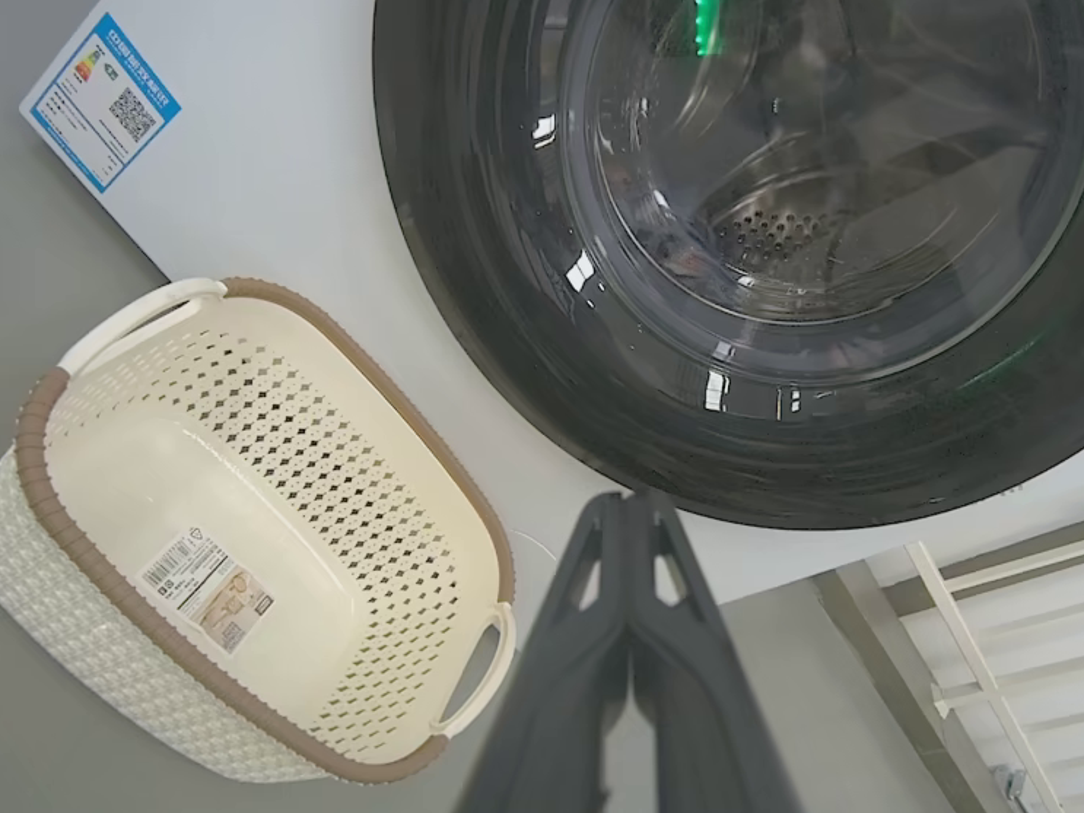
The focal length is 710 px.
Across, is the basket near [237, 540] bigger than 20 cm? Write 1 for yes and 0 for no.
Answer:
1
Let me know the depth of the basket near [237, 540]. In centimeters, please. No need to be exact.
Answer:
That's 48 cm.
From this vantage point, how far off is the washing machine near [841, 200]? In centimeters, please. No need to be exact.
Answer:
Estimated at 41 cm.
